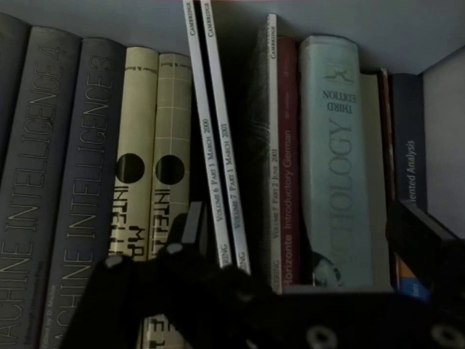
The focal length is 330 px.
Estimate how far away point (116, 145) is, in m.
0.256
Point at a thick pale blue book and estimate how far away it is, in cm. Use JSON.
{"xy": [332, 145], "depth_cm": 21.7}
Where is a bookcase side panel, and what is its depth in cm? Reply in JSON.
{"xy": [450, 145], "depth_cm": 23.9}
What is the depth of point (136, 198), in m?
0.249
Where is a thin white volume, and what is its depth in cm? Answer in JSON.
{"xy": [273, 121], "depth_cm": 20.2}
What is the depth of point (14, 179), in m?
0.234
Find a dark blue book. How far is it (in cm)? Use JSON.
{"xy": [407, 121], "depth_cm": 26.3}
